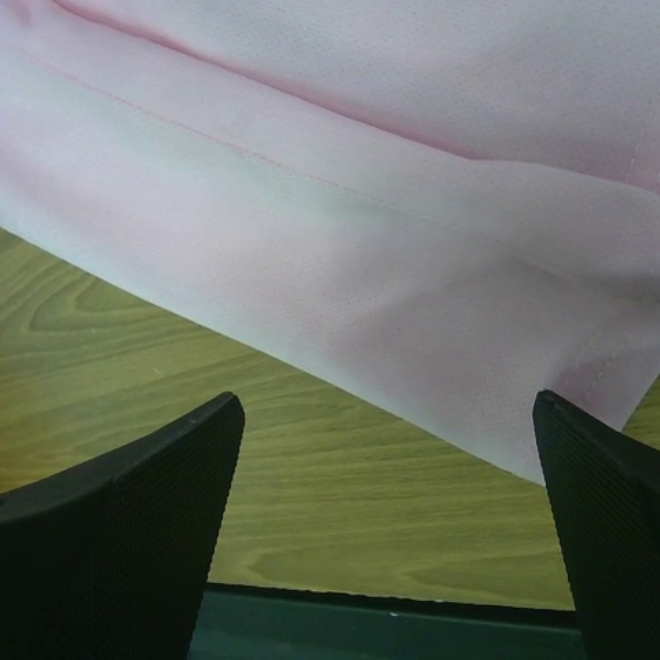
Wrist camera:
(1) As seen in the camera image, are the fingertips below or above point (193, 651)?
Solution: above
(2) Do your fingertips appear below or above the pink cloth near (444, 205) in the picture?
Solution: below
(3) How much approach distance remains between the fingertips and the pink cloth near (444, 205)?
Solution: 41 millimeters
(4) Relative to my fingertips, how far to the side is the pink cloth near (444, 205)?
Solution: right by 17 millimeters
